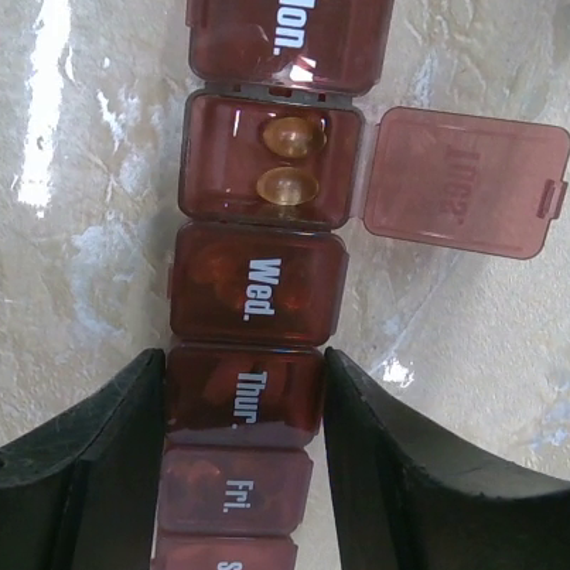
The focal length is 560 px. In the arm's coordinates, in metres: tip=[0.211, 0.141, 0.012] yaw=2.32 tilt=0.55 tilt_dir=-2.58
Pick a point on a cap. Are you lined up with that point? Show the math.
Cap: pixel (218, 491)
Spot straight below the gripper: (245, 361)
Gap right in the image ≈ -0.009 m
Gap up in the image ≈ -0.027 m
Image right, in the arm's axes = (cos(yaw), sin(yaw)) = (cos(2.32), sin(2.32)) = (-0.681, 0.732)
Image up, in the arm's axes = (-sin(yaw), cos(yaw)) = (-0.732, -0.681)
Move = gap right · image right + gap up · image up = -0.009 · (-0.681, 0.732) + (-0.027) · (-0.732, -0.681) = (0.026, 0.012) m
New position = tip + move = (0.211, 0.141) + (0.026, 0.012) = (0.237, 0.153) m
Length of the move = √(0.026² + 0.012²) = 0.029 m
Lined up (within 0.02 m)? 0.029 ≥ 0.02, so no
